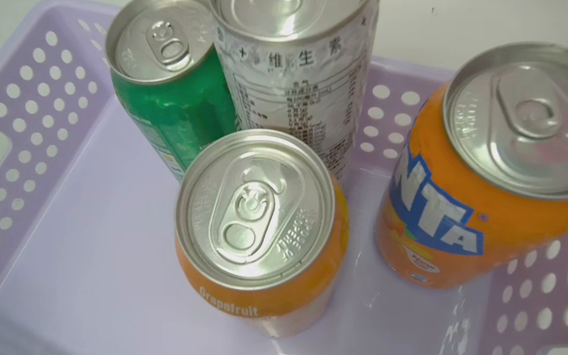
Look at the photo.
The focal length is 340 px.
<question>Which is closer: point (317,218), point (535,304)?</question>
<answer>point (317,218)</answer>
<question>In terms of depth, which comes first from the camera: point (237,242) or point (162,64)?</question>
<answer>point (237,242)</answer>
<question>I want to know how far point (162,64) is from point (523,136). (Unit: cm) Round it.</question>
<answer>13</answer>
<question>Compute the depth of point (536,213) in camera coordinates. (Unit: cm) Round it.</question>
<answer>12</answer>
<question>depth of point (523,136)
(Unit: cm) Round it.</question>
<answer>12</answer>
<question>Please report the distance between the lens and point (489,206). (Unit: cm) Round it.</question>
<answer>12</answer>
